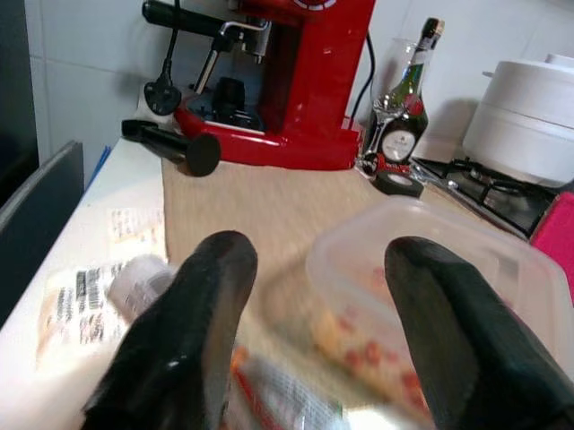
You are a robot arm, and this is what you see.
**Is the surface at <226, 79> at less than 33cm from the camera? Write 1 for yes and 0 for no.**
0

**I'd like the distance from the camera to the surface at <27, 361>.**
16.5cm.

**Does the surface at <108, 342> lie beyond 30cm of the camera? Write 1 for yes and 0 for no.**
0

**Checking: how far is the surface at <226, 79> from the surface at <22, 339>?**
I get 48.0cm.

